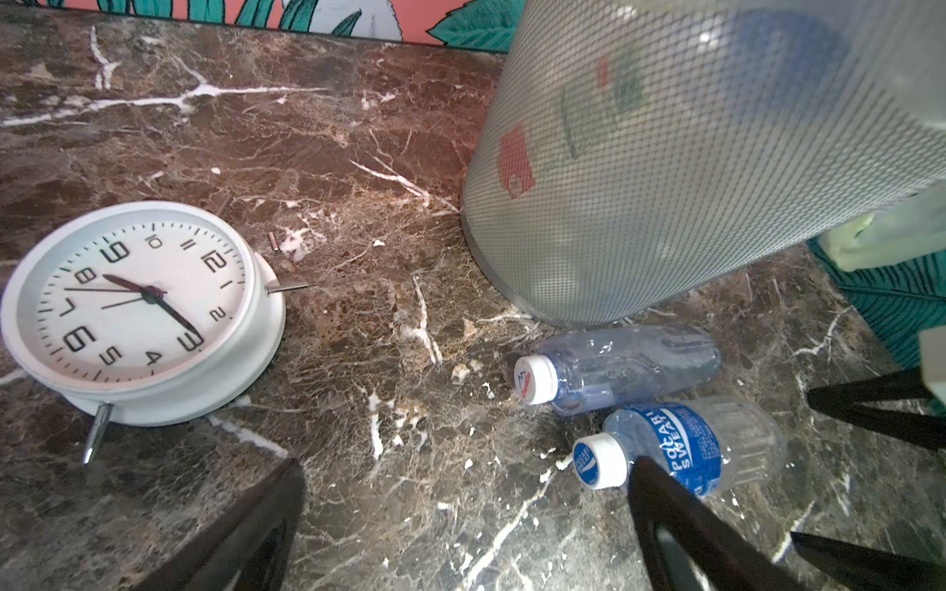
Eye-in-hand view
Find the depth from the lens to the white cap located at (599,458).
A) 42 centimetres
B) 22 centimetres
B) 22 centimetres

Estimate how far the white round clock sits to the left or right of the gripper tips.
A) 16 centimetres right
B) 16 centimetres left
B) 16 centimetres left

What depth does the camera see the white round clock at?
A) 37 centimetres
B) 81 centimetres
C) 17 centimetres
C) 17 centimetres

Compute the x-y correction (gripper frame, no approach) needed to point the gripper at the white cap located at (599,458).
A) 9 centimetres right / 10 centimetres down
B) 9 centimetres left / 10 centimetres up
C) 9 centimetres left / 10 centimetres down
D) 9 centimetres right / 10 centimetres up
A) 9 centimetres right / 10 centimetres down

